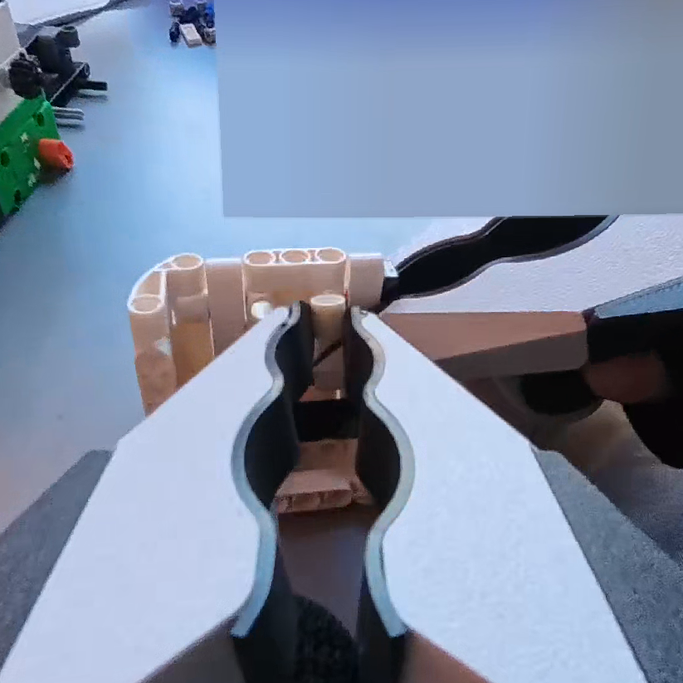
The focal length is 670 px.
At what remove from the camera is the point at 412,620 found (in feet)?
0.229

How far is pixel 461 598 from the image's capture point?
0.239ft

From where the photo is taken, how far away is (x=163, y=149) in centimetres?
30.4

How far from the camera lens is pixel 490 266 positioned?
155 mm

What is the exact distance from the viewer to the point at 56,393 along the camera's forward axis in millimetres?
196

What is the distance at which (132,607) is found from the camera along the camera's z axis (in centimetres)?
7.1
